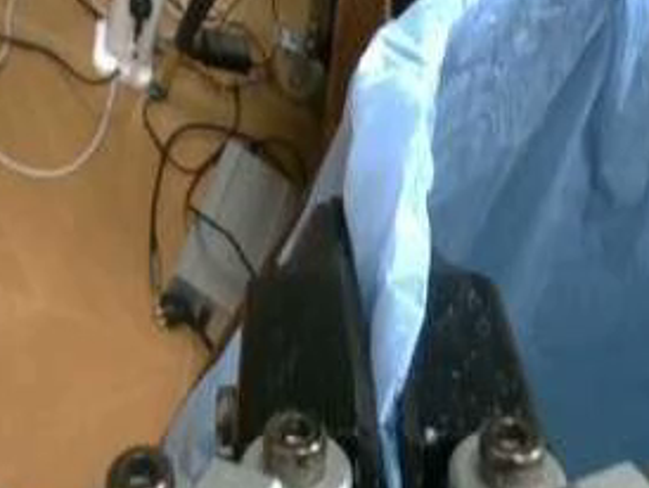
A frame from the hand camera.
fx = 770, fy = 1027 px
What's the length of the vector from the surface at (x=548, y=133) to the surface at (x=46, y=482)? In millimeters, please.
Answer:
That's roughly 800 mm.
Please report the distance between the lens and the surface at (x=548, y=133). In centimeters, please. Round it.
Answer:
I'd estimate 19 cm.
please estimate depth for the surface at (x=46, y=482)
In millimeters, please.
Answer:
862 mm, roughly.
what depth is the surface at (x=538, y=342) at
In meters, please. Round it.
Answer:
Maybe 0.22 m.
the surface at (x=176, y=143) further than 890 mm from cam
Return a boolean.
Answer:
true
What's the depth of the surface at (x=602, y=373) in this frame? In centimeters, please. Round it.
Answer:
Roughly 22 cm.
